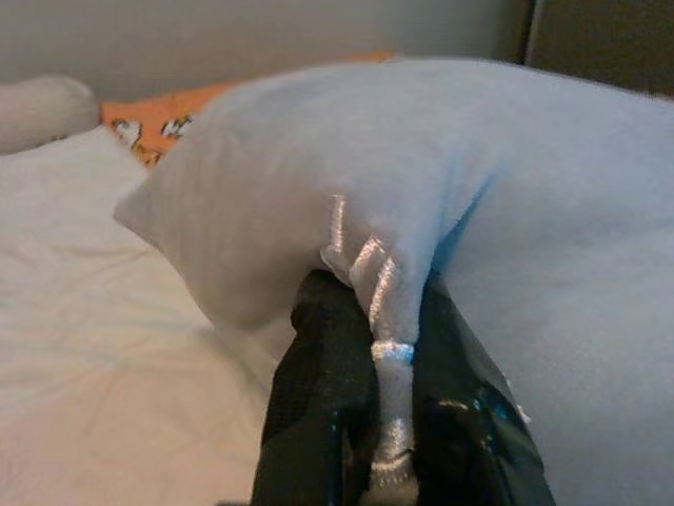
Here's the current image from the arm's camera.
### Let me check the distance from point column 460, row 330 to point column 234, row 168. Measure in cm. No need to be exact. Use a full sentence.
As the crow flies, point column 460, row 330 to point column 234, row 168 is 10 cm.

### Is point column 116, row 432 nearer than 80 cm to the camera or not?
yes

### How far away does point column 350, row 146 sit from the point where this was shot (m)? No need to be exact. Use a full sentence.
Point column 350, row 146 has a depth from the camera of 0.10 m.

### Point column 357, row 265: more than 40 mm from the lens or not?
yes

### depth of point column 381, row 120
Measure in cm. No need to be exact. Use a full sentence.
Point column 381, row 120 appears at a camera distance of 11 cm.

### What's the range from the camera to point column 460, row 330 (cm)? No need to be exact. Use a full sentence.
Point column 460, row 330 appears at a camera distance of 7 cm.

